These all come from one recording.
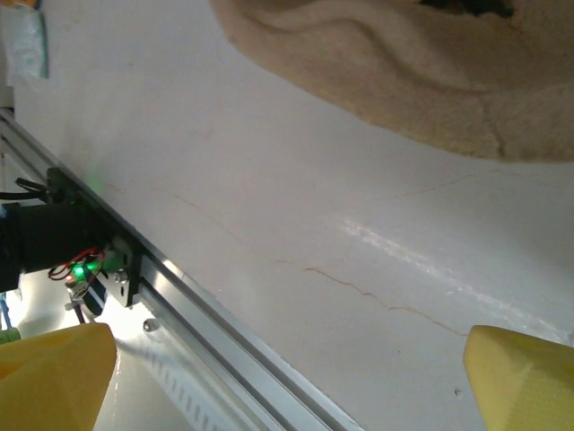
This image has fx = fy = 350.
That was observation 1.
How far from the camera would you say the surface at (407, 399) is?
Maybe 0.163 m.
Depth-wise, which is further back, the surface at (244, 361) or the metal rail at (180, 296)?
The metal rail at (180, 296) lies farther out.
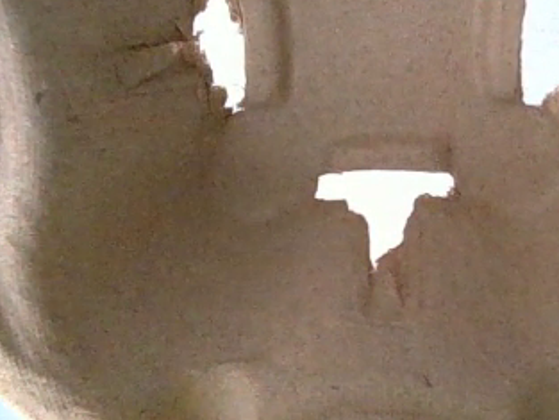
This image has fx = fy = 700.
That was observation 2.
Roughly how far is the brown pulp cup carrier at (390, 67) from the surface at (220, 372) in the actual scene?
Straight line: 0.052 m.
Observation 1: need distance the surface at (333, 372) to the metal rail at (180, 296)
That's roughly 0.142 m.
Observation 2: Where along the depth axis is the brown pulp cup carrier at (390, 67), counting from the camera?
That's 0.107 m.
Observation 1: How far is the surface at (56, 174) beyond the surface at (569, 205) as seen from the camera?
The surface at (56, 174) is 0.277 m farther back.
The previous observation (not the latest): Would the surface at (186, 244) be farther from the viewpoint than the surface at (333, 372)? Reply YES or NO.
YES
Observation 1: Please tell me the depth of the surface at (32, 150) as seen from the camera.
Depth: 0.457 m.
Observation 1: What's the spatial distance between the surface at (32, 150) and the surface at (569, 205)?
Roughly 0.552 m.
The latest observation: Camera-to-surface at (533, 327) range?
Estimated at 0.087 m.
